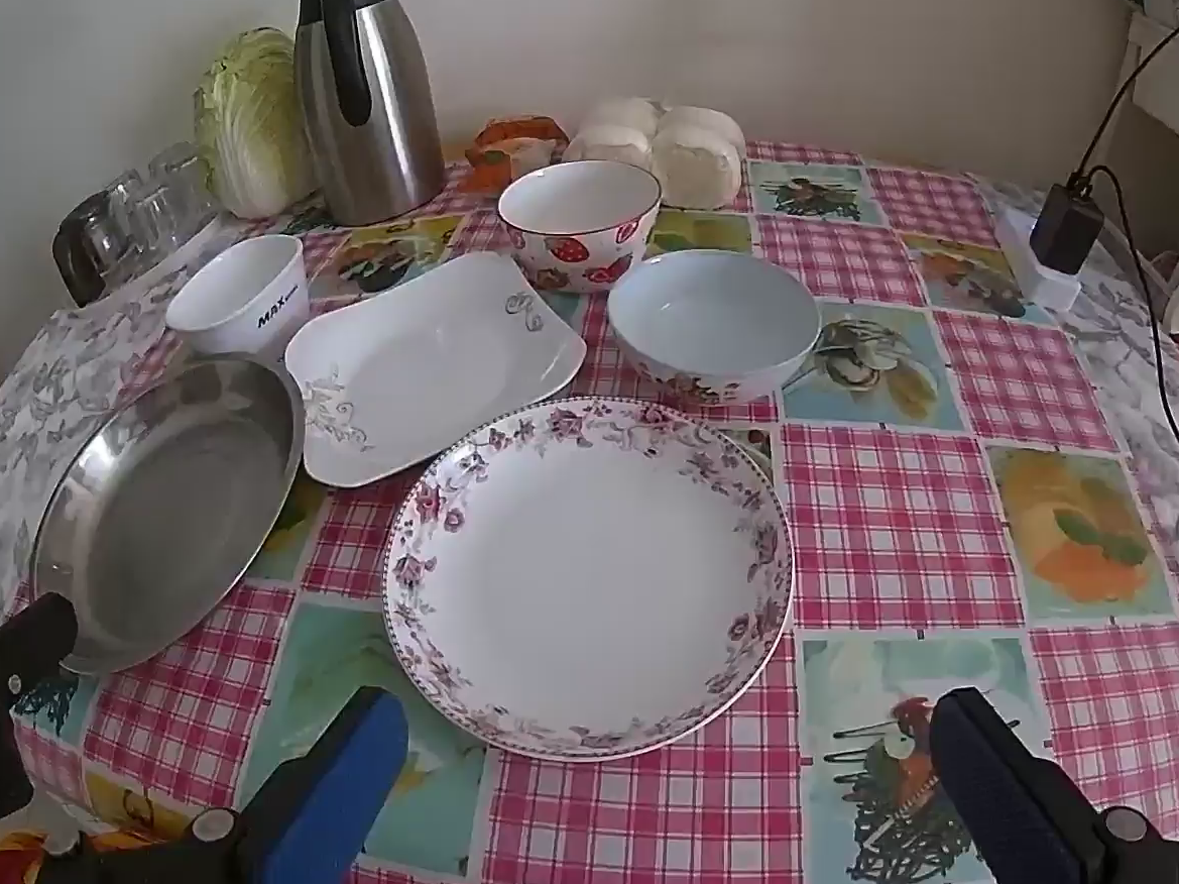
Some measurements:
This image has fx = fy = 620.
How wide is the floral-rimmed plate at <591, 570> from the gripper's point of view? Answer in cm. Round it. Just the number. 18
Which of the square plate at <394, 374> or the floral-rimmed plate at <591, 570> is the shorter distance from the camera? floral-rimmed plate
